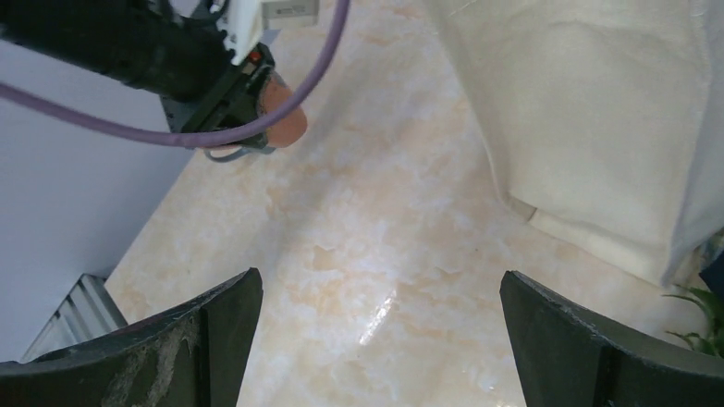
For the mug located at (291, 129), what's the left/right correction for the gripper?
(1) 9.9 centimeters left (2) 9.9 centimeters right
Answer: 1
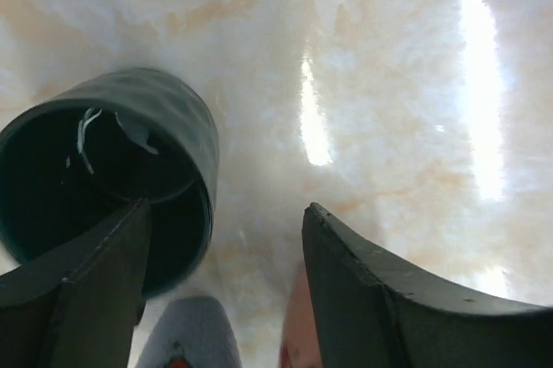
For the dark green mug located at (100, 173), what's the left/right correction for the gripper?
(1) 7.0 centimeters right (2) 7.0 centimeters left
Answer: 2
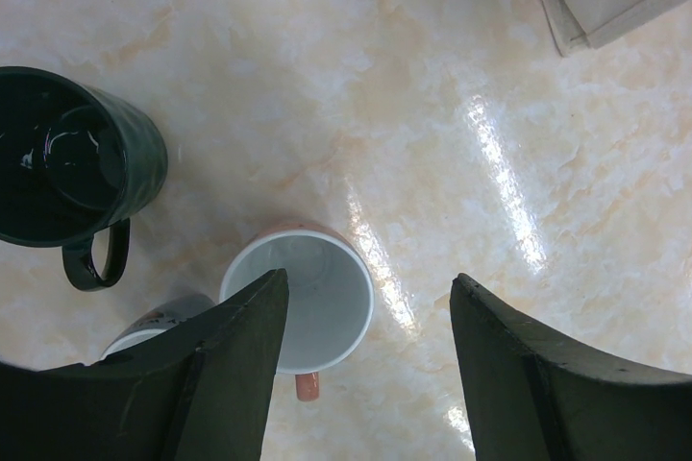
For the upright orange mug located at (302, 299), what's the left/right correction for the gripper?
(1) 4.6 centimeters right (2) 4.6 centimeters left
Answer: 2
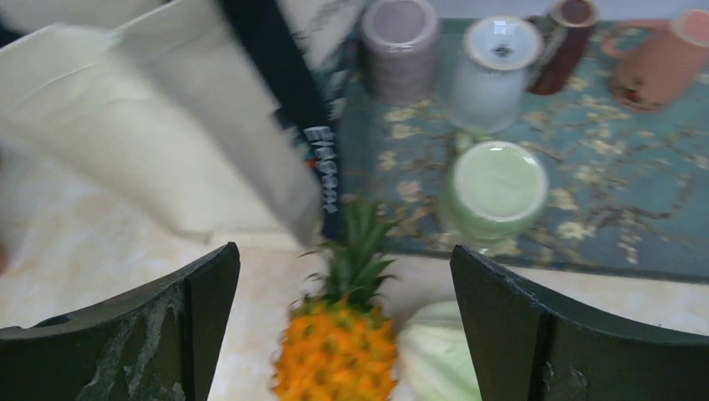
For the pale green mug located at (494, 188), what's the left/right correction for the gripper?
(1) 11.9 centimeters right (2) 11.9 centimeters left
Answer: 1
